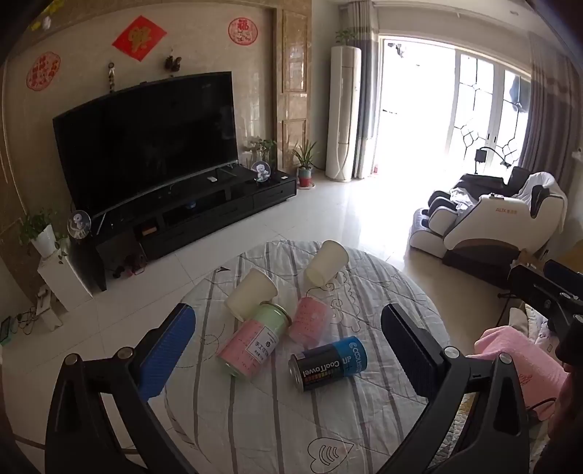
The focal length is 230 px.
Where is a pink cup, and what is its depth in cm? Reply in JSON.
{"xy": [310, 321], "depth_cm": 35.2}
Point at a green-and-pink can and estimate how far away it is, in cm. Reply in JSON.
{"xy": [251, 343], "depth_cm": 31.0}
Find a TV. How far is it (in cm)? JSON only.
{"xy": [146, 139], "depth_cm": 126.6}
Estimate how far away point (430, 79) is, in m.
1.862
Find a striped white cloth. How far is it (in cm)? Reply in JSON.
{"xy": [277, 419], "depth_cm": 25.9}
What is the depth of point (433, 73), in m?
1.777
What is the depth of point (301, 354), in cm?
30.6
